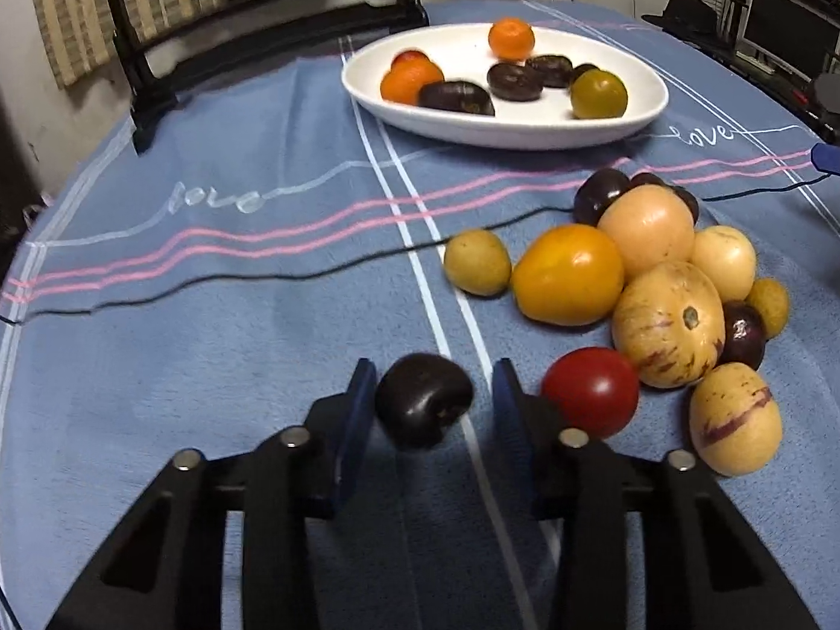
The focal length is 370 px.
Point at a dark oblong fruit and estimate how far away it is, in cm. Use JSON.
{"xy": [511, 82], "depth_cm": 24.0}
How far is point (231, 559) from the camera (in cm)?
8.0
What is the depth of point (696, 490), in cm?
5.2
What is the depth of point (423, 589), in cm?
7.9
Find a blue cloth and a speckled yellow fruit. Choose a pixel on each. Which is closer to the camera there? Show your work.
Blue cloth: at (269, 174), depth: about 21.5 cm
Speckled yellow fruit: at (477, 264), depth: about 14.0 cm
Depths: 14.0 < 21.5
Closer to the camera: speckled yellow fruit
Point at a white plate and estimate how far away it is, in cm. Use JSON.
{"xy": [541, 125], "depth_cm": 17.0}
